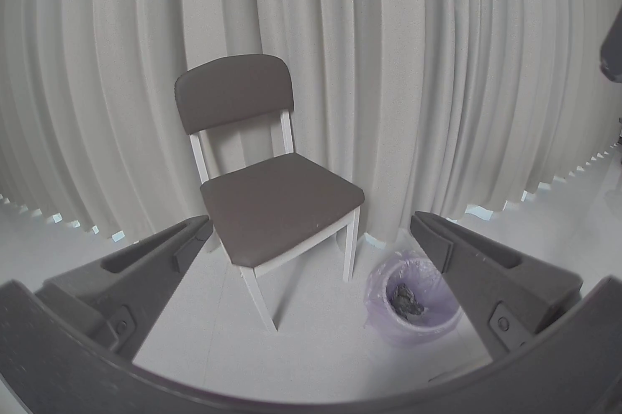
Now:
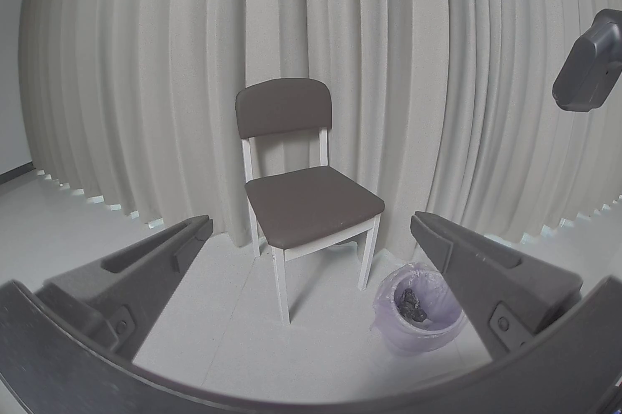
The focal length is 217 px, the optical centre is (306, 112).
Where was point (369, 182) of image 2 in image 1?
[342, 167]
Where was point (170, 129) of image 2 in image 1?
[110, 131]
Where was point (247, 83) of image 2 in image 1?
[188, 66]
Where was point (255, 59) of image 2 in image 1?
[195, 41]
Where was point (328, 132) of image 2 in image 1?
[290, 114]
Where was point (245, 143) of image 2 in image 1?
[193, 139]
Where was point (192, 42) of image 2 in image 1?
[122, 24]
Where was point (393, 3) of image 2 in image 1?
out of view
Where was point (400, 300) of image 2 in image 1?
[393, 295]
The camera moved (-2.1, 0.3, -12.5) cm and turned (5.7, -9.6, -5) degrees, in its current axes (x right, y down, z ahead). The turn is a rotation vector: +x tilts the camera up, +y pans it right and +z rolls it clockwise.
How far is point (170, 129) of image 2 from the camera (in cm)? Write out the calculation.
Match in image 1: (110, 131)
Lens distortion: too large to triangulate
Depth by eye ~ 86.7 cm
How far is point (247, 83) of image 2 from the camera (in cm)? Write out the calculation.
Match in image 1: (188, 66)
Lens distortion: too large to triangulate
Depth by eye ~ 86.5 cm
